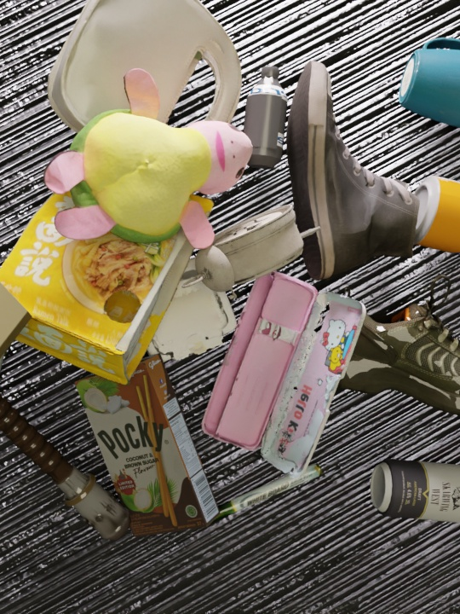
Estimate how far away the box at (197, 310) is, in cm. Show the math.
Edges: (194, 259), (149, 354)
True size ≈ 11.5 cm
Size in pixels = sqrt((194 - 149)^2 + (354 - 259)^2) = 105 px
Focal length ≈ 780 px
Distance = focal length * true size / size in pixels = 780 * 11.5 / 105 = 85.4 cm
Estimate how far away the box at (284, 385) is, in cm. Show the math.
Edges: (313, 287), (250, 450)
True size ≈ 19.4 cm
Size in pixels = sqrt((313 - 250)^2 + (450 - 287)^2) = 175 px
Distance = focal length * true size / size in pixels = 780 * 19.4 / 175 = 86.5 cm
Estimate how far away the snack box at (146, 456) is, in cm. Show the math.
Edges: (142, 361), (203, 526)
True size ≈ 19.2 cm
Size in pixels = sqrt((203 - 142)^2 + (526 - 361)^2) = 176 px
Distance = focal length * true size / size in pixels = 780 * 19.2 / 176 = 85.1 cm
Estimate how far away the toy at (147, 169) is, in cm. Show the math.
Edges: (154, 81), (58, 233)
True size ≈ 18.1 cm
Size in pixels = sqrt((154 - 58)^2 + (233 - 81)^2) = 180 px
Distance = focal length * true size / size in pixels = 780 * 18.1 / 180 = 78.4 cm
